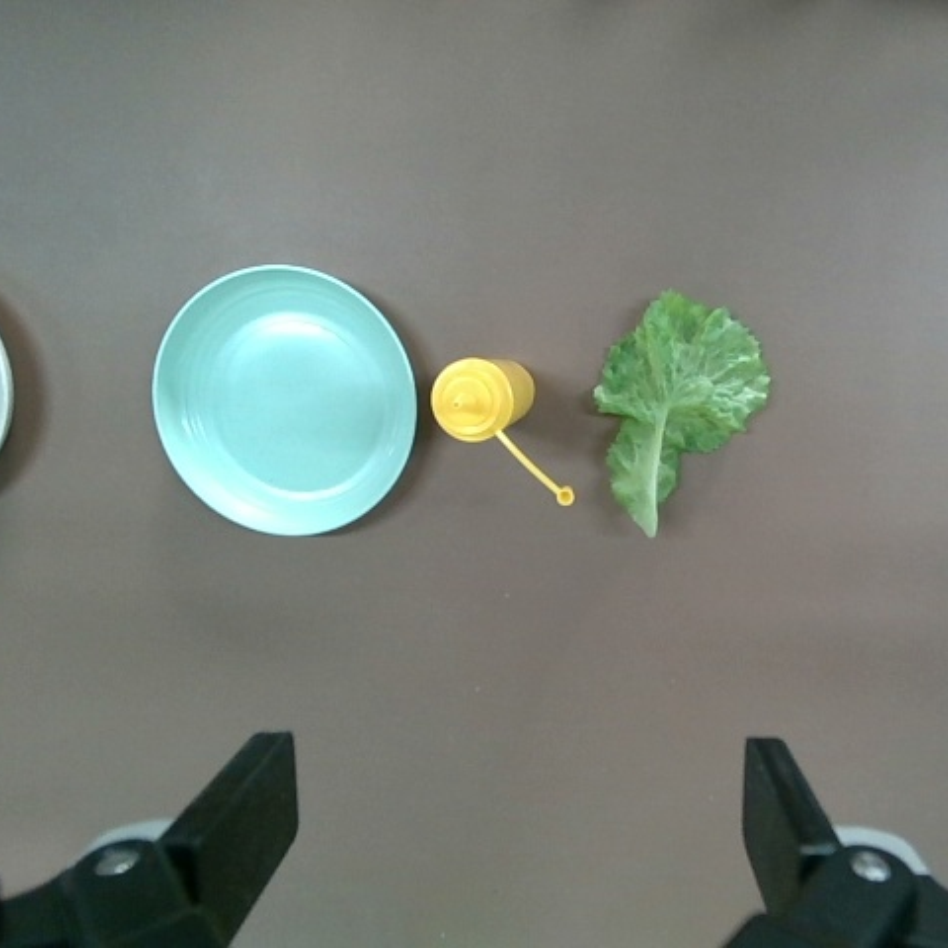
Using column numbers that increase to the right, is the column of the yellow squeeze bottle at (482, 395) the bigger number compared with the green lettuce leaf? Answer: No
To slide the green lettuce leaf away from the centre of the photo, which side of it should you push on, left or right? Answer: Left
